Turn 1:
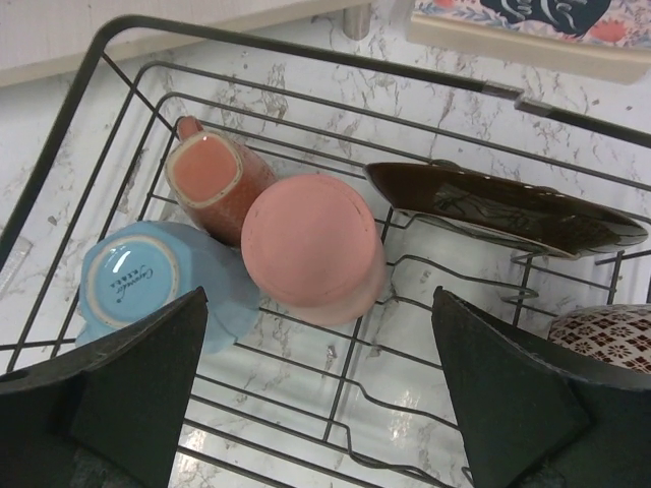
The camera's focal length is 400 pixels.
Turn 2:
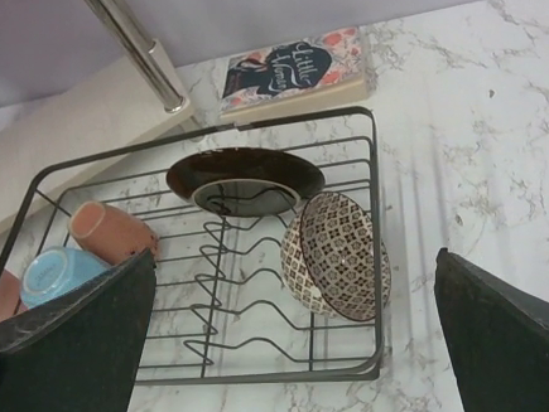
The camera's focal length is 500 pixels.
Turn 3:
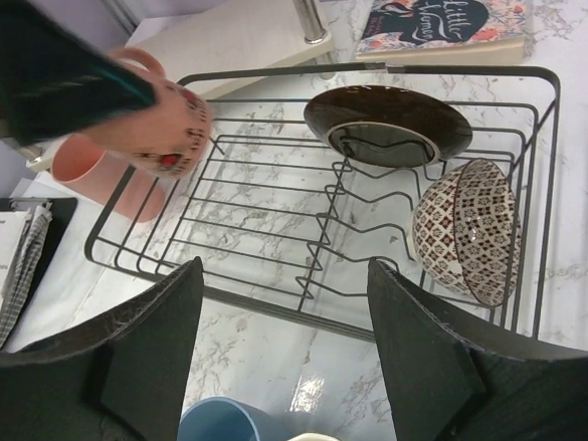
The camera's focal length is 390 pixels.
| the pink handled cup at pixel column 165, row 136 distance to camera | 25.7 centimeters. |
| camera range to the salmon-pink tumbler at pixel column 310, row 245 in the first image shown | 17.4 centimeters. |
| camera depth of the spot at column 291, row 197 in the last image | 48.4 centimeters. |
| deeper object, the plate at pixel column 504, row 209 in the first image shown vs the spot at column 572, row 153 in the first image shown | The spot at column 572, row 153 in the first image shown. |
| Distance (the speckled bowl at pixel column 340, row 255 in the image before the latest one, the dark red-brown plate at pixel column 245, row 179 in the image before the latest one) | 11.7 centimeters. |
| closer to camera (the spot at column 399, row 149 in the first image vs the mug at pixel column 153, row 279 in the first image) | The mug at pixel column 153, row 279 in the first image. |
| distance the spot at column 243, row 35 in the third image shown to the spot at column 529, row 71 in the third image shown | 39.1 centimeters. |
